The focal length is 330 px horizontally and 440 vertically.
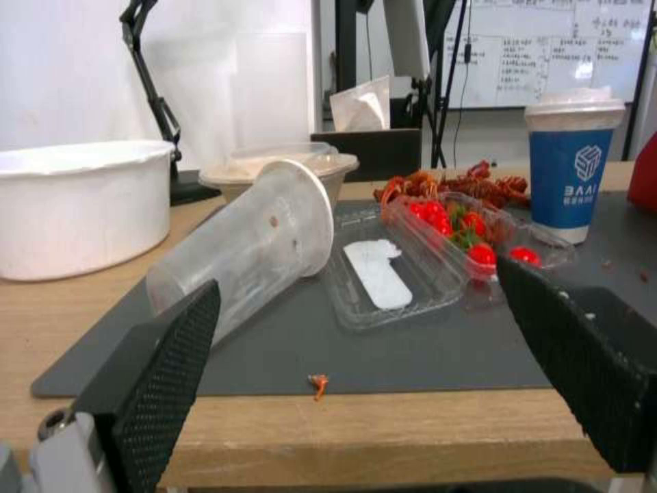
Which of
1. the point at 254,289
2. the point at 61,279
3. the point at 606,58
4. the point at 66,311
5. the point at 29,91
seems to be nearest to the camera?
the point at 254,289

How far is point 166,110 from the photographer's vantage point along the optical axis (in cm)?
64.2

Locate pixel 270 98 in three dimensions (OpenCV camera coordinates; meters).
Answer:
(-0.122, -0.241, 0.713)

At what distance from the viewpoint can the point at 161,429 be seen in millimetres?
79

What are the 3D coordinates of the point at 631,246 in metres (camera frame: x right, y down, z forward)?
(0.338, -0.003, 0.368)

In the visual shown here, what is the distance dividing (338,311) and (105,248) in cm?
27.2

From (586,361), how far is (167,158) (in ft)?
1.43

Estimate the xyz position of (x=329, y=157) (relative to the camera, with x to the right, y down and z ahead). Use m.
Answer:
(0.002, -0.093, 0.453)

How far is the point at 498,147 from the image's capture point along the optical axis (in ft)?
9.07

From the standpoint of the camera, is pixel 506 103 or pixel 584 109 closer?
pixel 584 109

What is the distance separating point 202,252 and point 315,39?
24.69 inches

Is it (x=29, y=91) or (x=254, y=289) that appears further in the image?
(x=29, y=91)

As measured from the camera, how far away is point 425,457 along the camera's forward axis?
6.65 inches

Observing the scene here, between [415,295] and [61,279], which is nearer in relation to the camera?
[415,295]

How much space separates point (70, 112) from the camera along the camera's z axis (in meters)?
0.76

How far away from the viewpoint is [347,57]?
0.86m

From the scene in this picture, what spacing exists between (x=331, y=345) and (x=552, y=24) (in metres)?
2.92

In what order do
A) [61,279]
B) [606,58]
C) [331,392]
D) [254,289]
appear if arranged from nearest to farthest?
[331,392] < [254,289] < [61,279] < [606,58]

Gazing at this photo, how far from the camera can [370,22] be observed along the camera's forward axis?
88.51 inches

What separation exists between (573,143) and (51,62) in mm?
974

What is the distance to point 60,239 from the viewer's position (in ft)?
1.10

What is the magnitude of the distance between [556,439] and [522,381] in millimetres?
36

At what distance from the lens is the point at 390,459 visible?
0.17 m
